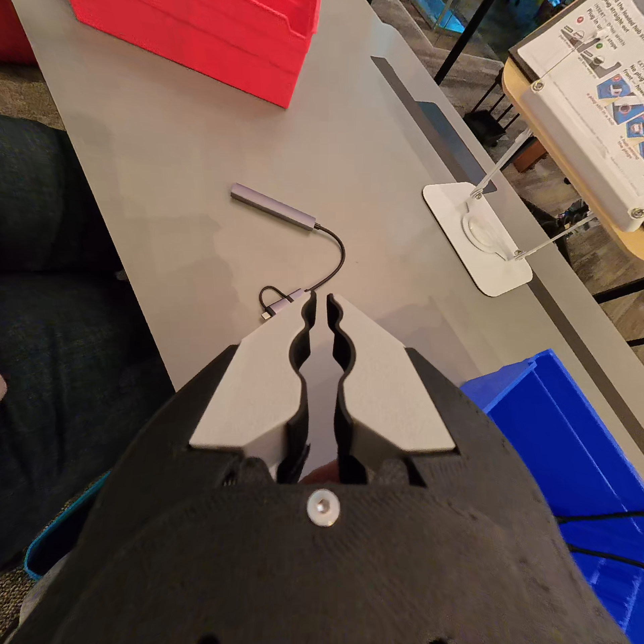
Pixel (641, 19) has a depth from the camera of 30.8 centimeters.
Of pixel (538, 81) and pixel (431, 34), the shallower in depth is pixel (538, 81).
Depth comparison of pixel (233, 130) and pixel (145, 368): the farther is pixel (233, 130).
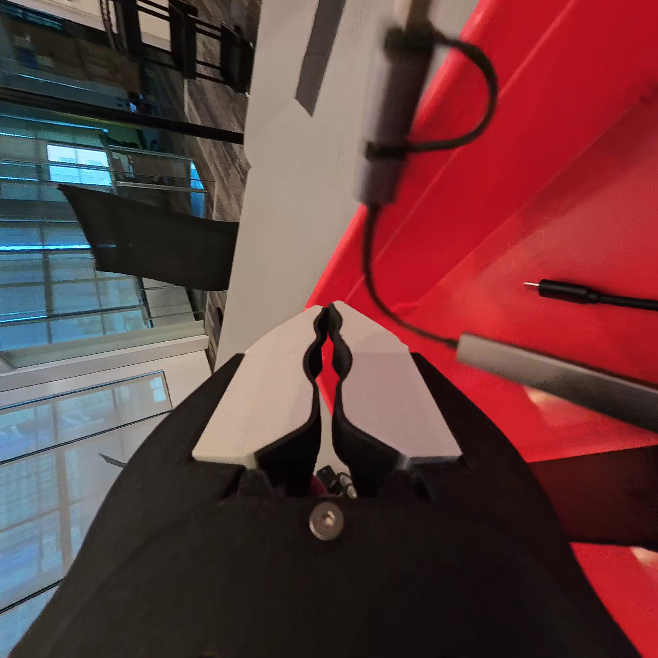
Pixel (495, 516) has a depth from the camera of 5.3 centimeters.
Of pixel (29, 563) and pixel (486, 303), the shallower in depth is pixel (486, 303).
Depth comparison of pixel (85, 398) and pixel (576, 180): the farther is pixel (85, 398).
